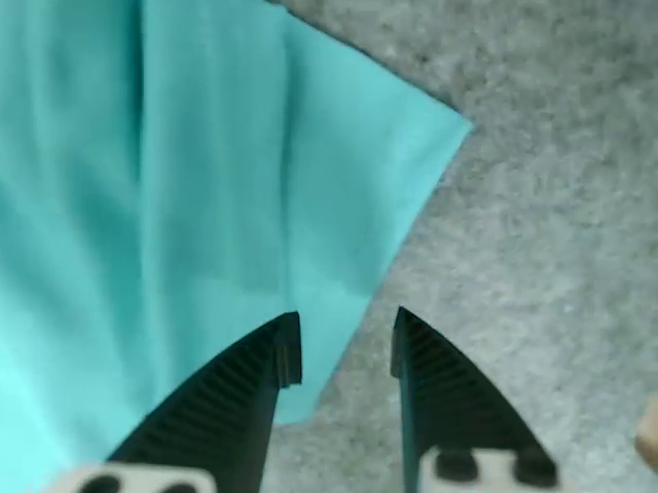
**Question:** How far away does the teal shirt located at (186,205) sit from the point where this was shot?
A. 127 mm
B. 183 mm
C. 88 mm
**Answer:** A. 127 mm

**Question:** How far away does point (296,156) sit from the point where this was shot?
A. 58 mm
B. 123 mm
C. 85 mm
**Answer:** B. 123 mm

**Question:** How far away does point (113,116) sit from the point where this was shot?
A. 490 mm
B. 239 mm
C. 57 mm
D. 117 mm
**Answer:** D. 117 mm

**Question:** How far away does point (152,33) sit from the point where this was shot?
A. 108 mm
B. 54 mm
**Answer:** A. 108 mm

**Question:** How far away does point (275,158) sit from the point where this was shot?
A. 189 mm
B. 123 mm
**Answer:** B. 123 mm

